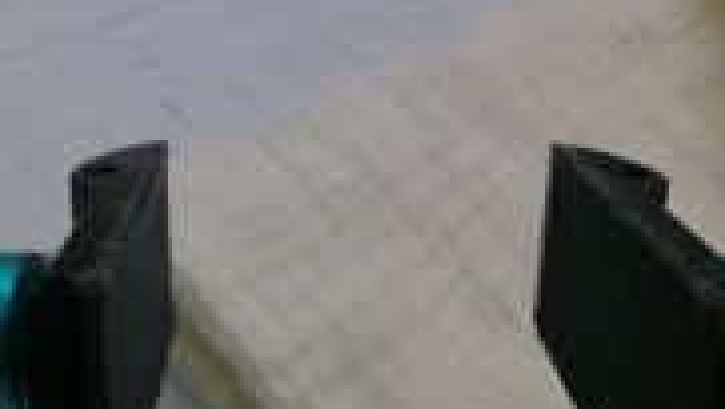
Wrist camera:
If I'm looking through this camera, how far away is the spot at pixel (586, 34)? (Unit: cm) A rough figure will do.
Roughly 27 cm from the viewpoint.

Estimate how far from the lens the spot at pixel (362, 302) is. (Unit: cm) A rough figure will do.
The spot at pixel (362, 302) sits about 18 cm away.

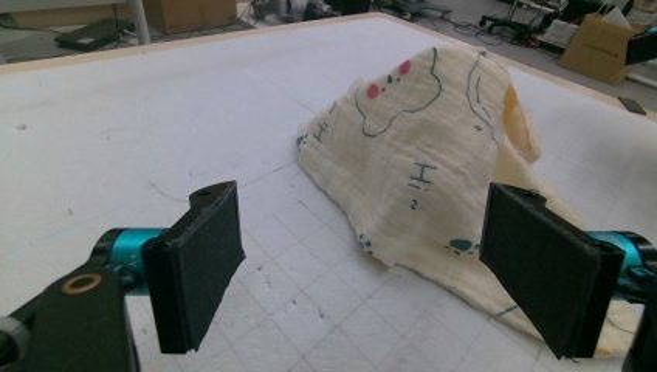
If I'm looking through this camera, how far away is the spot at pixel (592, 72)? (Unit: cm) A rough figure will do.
Roughly 236 cm from the viewpoint.

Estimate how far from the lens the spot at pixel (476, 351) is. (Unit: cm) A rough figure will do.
The spot at pixel (476, 351) sits about 15 cm away.

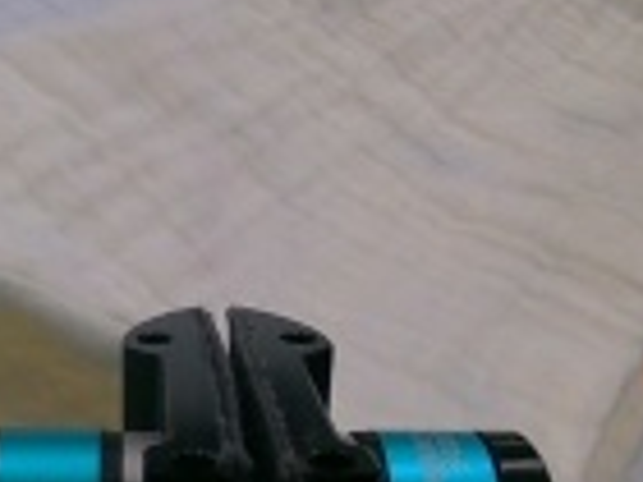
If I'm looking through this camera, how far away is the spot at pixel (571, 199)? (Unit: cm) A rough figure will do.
Roughly 25 cm from the viewpoint.

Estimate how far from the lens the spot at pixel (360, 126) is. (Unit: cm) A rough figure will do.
The spot at pixel (360, 126) sits about 24 cm away.

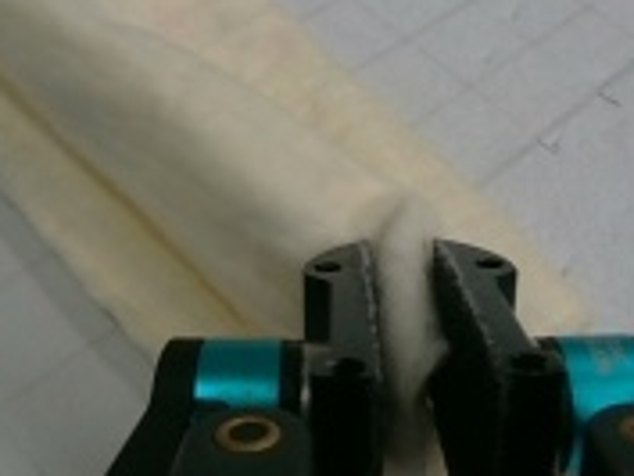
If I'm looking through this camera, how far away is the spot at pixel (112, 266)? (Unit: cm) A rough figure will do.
Roughly 12 cm from the viewpoint.

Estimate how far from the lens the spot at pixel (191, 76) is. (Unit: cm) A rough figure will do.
The spot at pixel (191, 76) sits about 13 cm away.

